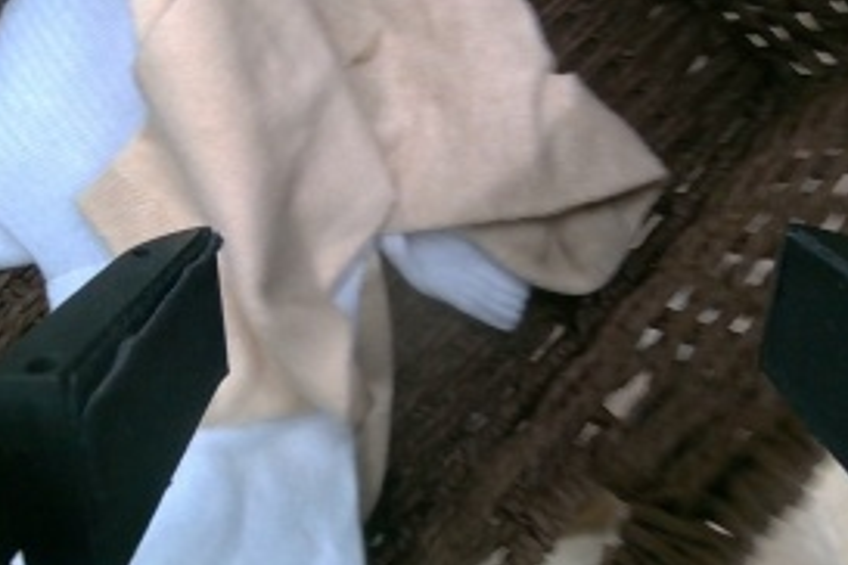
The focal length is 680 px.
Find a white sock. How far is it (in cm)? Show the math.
Location: (448, 271)
Endpoints: (385, 237), (524, 306)
Apparent size = √((524 − 385)² + (306 − 237)²) = 155 px
Actual size ≈ 4.6 cm
Depth = focal length × actual size / apparent size = 680 × 4.6 / 155 = 20.2 cm
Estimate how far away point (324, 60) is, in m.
0.170
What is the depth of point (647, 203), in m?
0.210
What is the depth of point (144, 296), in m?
0.077
